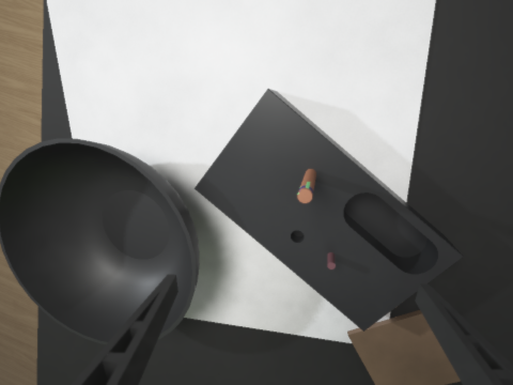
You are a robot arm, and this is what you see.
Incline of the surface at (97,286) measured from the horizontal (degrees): 49
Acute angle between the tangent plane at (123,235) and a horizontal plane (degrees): 0
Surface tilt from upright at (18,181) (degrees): 15
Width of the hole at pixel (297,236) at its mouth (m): 0.010
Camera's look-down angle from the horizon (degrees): 69
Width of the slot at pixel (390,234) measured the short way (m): 0.027
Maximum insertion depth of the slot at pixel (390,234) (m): 0.023
